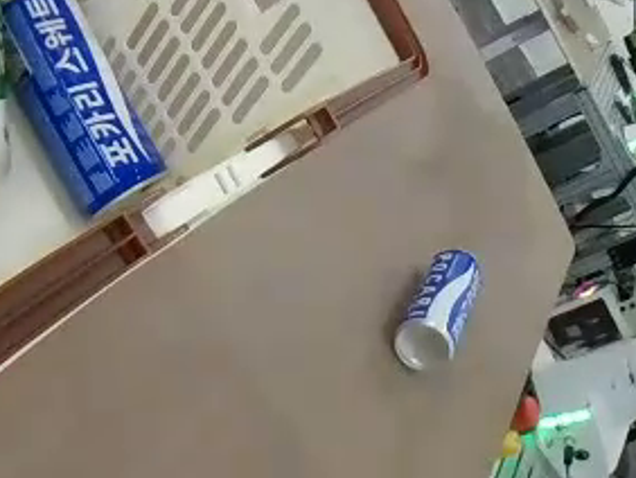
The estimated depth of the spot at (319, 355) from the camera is 57.3 cm.
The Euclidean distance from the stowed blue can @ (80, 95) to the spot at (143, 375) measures 15.5 cm.
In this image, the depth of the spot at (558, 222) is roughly 113.7 cm.
